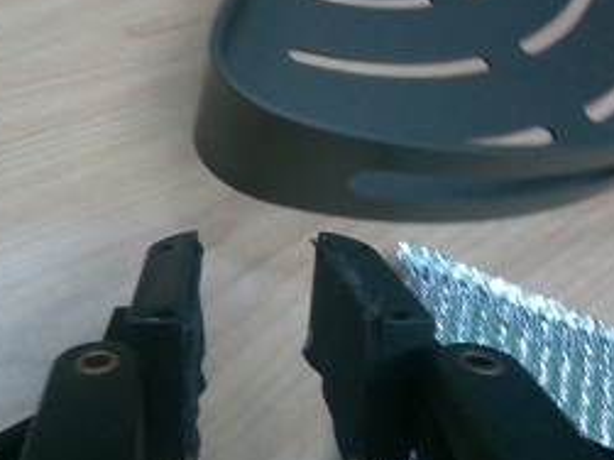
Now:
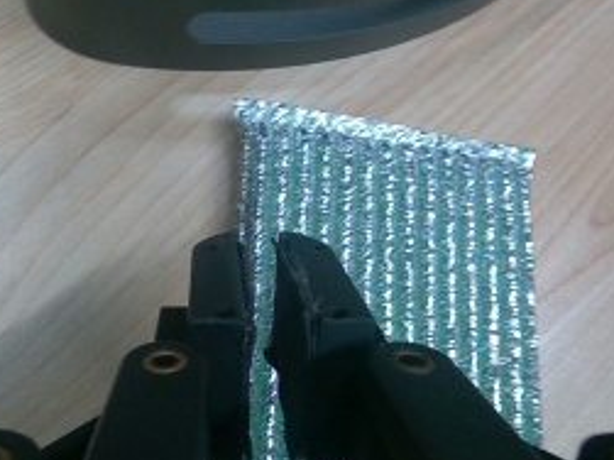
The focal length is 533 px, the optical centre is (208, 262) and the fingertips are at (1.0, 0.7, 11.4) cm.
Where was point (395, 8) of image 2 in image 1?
[529, 185]
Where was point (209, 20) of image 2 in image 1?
[366, 177]
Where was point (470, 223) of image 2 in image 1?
out of view
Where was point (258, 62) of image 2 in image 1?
[399, 215]
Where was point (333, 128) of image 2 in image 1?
[491, 288]
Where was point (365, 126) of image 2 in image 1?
[520, 293]
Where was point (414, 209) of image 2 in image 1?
[568, 386]
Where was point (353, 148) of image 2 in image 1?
[510, 311]
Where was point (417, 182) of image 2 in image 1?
[572, 360]
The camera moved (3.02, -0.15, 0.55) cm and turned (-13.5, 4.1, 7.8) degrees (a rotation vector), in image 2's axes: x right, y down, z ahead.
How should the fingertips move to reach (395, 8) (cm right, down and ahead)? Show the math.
In image 1: (529, 185)
Lens distortion: small
Without the rotation = (529, 185) rotated by (13.5, -4.1, -7.8) degrees = (478, 13)
Shift in x = 478 - 395 = 83 px
Pixels from centre = 478 - 208 = 270 px
Depth = (focal length · move right - pixels from centre · move ahead) / shift = (533 · 3.02 - 270 · 0.55) / 83 = (1609.66 - 148.5) / 83 = 1461.16 / 83 = 17.6 cm
Right of the camera = (x - centre x) · depth / focal length = (395 - 208) · 17.6 / 533 = 6.2 cm
Down from the camera = (y - centre y) · depth / focal length = (8 - 262) · 17.6 / 533 = -8.4 cm
From the fingertips = (right, down, depth) - fingertips = (6.2, -8.4, 17.6) - (1.0, 0.7, 11.4) = (5.2, -9.1, 6.2) cm
Between the fingers? no
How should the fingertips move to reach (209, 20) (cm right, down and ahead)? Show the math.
In image 1: (366, 177)
Lens distortion: small
Without the rotation = (366, 177) rotated by (13.5, -4.1, -7.8) degrees = (313, 24)
Shift in x = 313 - 209 = 104 px
Pixels from centre = 313 - 208 = 105 px
Depth = (focal length · move right - pixels from centre · move ahead) / shift = (533 · 3.02 - 105 · 0.55) / 104 = (1609.66 - 57.75) / 104 = 1551.91 / 104 = 14.9 cm
Right of the camera = (x - centre x) · depth / focal length = (209 - 208) · 14.9 / 533 = 0.0 cm
Down from the camera = (y - centre y) · depth / focal length = (20 - 262) · 14.9 / 533 = -6.8 cm
From the fingertips = (right, down, depth) - fingertips = (0.0, -6.8, 14.9) - (1.0, 0.7, 11.4) = (-1.0, -7.5, 3.5) cm
Between the fingers? no
